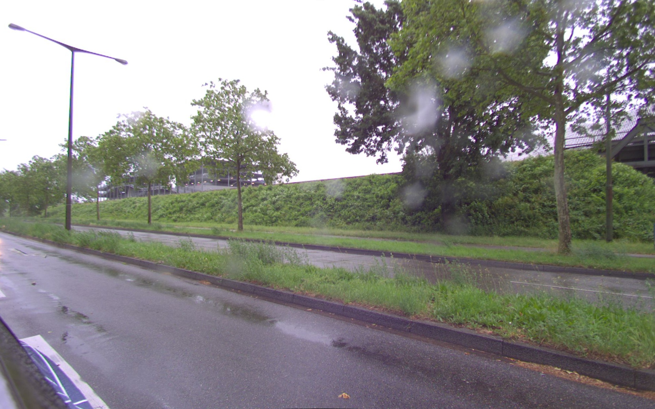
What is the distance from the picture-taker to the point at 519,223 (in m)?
21.8

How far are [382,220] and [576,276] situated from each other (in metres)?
20.1

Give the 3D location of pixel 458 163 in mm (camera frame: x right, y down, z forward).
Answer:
(7585, -2182, 18951)

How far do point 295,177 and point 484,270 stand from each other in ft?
55.1

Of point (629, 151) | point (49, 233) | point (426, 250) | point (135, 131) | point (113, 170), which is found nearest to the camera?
point (426, 250)

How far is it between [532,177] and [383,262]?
2082 cm

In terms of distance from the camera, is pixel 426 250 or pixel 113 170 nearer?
pixel 426 250

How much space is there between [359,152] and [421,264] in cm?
1479

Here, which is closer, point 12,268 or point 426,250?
point 12,268

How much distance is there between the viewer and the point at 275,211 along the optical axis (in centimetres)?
4041

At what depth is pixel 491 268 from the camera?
1068cm

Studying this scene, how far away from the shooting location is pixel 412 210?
24.1m

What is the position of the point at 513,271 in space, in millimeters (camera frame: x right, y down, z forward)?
(5869, 2037, 10464)

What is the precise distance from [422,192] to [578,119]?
11.5m

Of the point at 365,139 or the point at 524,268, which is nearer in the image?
the point at 524,268

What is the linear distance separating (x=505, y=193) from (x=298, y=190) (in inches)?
1016

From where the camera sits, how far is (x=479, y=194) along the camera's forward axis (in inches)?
919

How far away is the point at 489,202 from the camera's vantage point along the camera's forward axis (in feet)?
74.3

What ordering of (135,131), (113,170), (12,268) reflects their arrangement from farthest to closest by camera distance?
(135,131)
(113,170)
(12,268)

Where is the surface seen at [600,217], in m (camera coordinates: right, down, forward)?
(15.95, 0.79, 19.53)

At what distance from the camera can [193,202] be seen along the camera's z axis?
5887 cm

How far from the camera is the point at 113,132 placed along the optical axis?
29.4 meters

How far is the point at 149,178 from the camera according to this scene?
99.7ft
